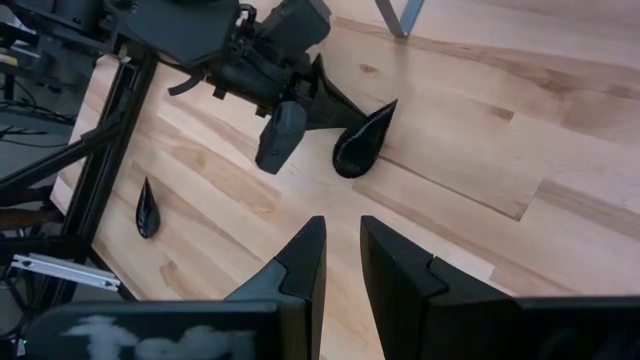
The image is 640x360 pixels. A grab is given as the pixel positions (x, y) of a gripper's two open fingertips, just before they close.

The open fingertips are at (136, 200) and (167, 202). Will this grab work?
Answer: Yes

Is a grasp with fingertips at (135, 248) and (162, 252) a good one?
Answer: No

